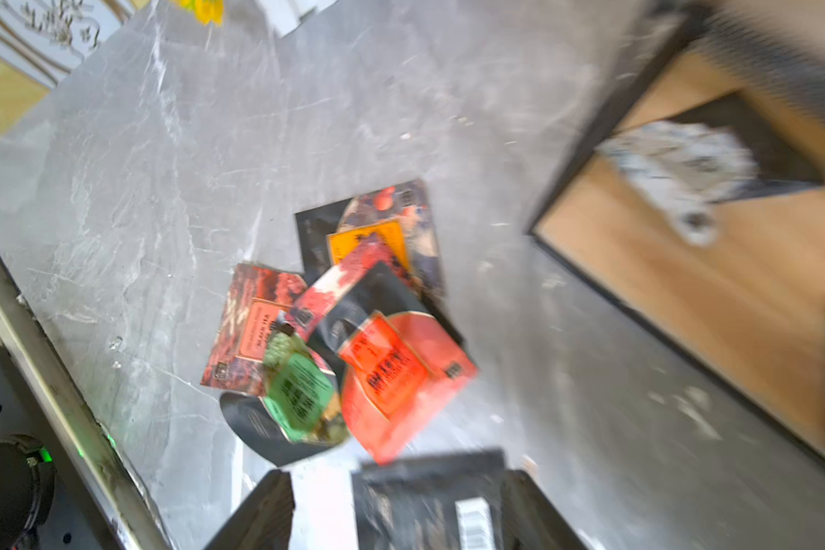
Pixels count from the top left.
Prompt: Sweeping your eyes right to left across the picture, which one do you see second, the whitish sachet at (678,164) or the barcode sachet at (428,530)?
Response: the barcode sachet

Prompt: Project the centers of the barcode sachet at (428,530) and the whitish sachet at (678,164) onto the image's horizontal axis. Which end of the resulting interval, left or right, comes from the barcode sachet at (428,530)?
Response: left

